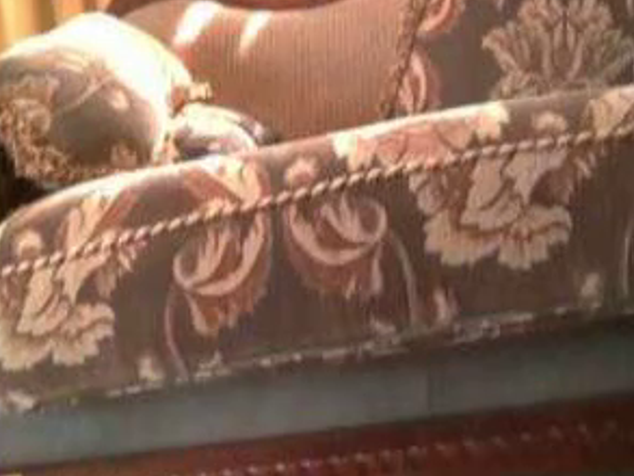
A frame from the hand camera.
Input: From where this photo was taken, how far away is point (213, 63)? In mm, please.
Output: 1804 millimetres.
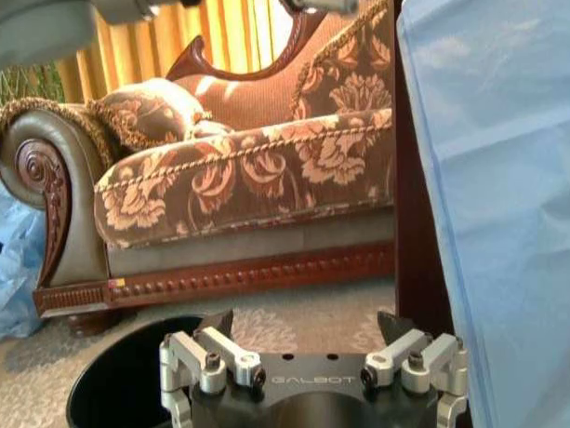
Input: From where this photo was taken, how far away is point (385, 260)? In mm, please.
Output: 1000 millimetres.
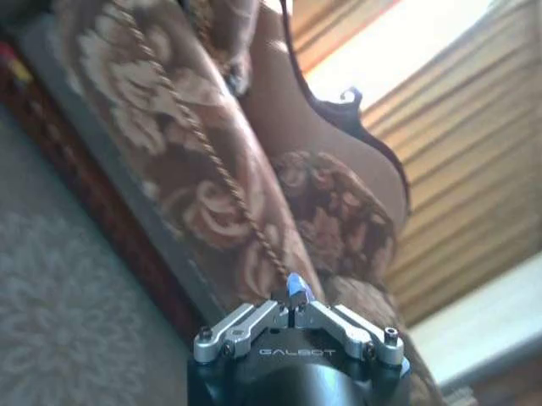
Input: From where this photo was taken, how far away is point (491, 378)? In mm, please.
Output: 2032 millimetres.
